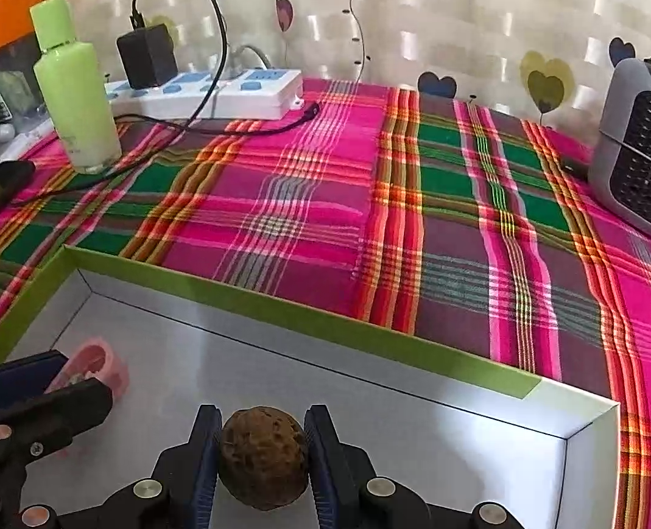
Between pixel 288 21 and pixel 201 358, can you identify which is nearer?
pixel 201 358

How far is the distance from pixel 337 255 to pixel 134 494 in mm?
145

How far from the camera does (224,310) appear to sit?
13.7 centimetres

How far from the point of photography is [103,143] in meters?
0.249

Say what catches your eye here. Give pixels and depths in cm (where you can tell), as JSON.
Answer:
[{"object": "white tray", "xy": [591, 433]}, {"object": "brown walnut", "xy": [262, 466], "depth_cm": 8.9}]

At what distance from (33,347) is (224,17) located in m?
0.449

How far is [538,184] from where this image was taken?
10.06 inches

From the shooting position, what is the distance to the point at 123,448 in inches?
4.49

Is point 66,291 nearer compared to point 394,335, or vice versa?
point 394,335

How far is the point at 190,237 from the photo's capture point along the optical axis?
0.196 m

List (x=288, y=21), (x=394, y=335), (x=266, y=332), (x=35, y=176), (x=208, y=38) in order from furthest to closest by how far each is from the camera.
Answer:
1. (x=208, y=38)
2. (x=288, y=21)
3. (x=35, y=176)
4. (x=266, y=332)
5. (x=394, y=335)

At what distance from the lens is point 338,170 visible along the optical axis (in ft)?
0.805

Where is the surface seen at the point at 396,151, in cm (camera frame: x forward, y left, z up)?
(26.9, -5.4, 8.4)

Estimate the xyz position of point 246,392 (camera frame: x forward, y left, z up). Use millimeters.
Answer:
(134, 30, -48)

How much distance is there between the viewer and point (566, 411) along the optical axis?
0.362 ft

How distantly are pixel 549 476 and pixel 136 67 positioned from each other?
436 millimetres

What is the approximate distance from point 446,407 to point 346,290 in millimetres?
69

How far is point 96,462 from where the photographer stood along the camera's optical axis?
0.108 metres
